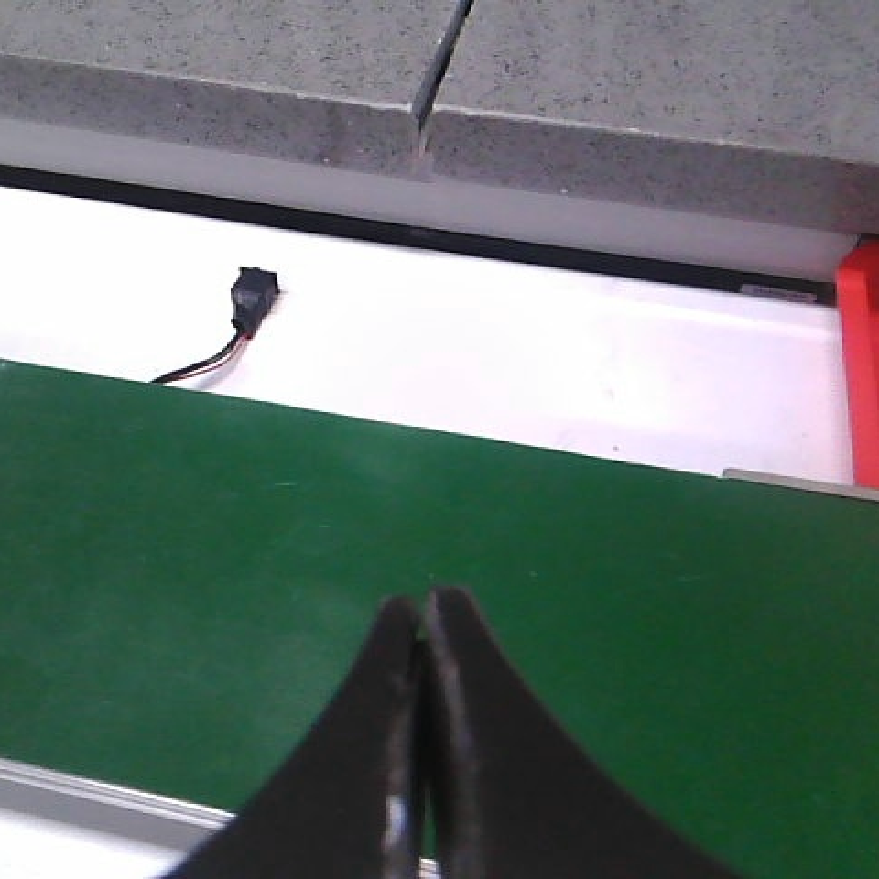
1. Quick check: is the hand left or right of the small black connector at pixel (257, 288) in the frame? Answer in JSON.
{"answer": "right"}
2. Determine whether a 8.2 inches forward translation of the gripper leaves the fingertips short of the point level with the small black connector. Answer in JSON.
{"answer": true}
